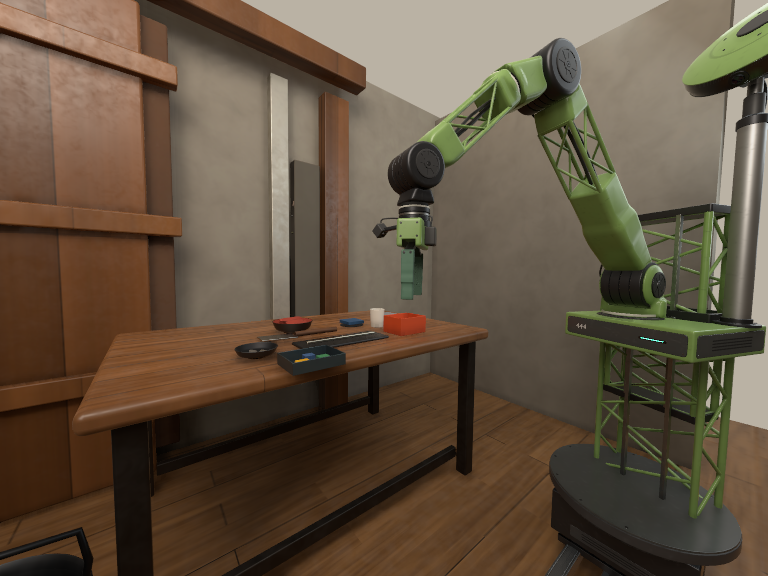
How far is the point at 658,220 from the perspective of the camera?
3.263ft

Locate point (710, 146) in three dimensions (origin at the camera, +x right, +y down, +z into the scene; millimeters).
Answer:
(1572, -681, 1407)

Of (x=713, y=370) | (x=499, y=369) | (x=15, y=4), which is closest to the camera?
(x=713, y=370)

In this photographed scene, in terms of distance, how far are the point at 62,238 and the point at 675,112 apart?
114.49 inches

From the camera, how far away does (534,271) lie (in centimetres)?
206.9

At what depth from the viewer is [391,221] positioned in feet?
8.122

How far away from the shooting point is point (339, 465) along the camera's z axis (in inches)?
58.73

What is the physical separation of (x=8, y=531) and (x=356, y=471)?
132.4 centimetres

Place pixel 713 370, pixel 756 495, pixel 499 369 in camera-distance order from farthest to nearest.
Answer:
pixel 499 369 > pixel 756 495 > pixel 713 370

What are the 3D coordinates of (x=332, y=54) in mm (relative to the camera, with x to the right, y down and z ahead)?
(-318, -1441, 1803)

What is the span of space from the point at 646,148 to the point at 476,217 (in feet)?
3.537

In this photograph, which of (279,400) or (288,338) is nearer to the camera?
(288,338)

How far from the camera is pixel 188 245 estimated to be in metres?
1.594

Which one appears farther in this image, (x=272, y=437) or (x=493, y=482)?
(x=272, y=437)

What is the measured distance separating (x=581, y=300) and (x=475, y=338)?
38.76 inches

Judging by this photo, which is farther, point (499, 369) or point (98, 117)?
point (499, 369)

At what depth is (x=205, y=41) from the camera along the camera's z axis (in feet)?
5.228

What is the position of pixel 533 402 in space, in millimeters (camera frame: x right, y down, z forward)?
(1075, 823, 2101)

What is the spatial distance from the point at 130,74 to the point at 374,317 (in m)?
1.533

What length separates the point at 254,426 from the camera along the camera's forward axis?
1853mm

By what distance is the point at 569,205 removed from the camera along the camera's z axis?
188.5 cm

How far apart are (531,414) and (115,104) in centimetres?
287.9

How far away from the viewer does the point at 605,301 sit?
3.345 feet
